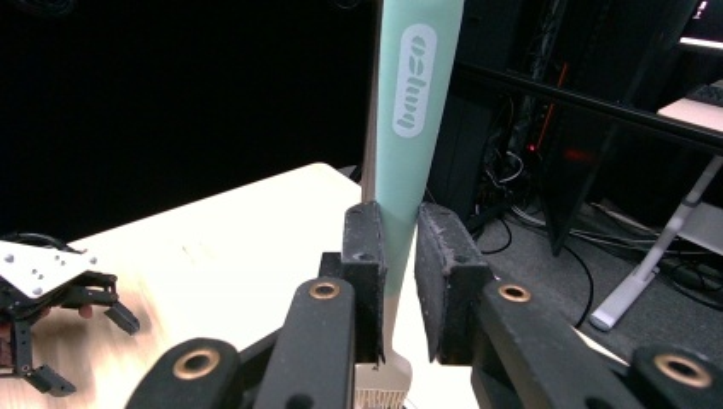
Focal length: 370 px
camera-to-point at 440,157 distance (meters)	1.44
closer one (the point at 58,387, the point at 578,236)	point at 58,387
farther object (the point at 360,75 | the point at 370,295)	point at 360,75
